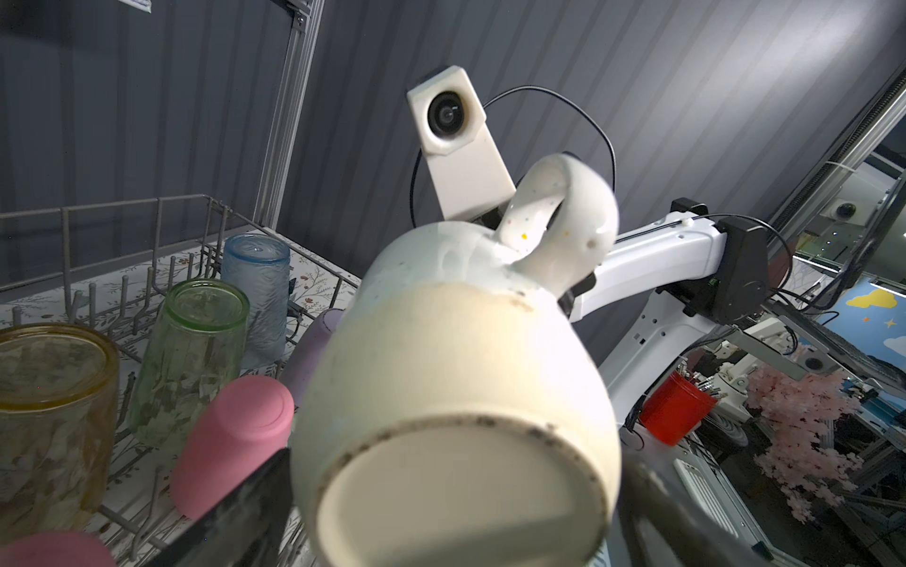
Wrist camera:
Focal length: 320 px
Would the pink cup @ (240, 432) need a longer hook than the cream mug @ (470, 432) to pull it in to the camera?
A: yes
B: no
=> A
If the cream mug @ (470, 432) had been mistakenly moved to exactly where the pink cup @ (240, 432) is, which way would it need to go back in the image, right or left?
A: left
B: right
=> B
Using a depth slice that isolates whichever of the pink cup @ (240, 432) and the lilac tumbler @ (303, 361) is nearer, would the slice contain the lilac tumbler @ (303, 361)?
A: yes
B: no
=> B
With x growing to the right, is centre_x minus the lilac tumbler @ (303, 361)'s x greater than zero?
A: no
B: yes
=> B
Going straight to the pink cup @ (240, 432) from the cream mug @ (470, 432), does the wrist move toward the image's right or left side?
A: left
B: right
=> A
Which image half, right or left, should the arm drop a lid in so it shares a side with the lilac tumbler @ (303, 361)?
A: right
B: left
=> B
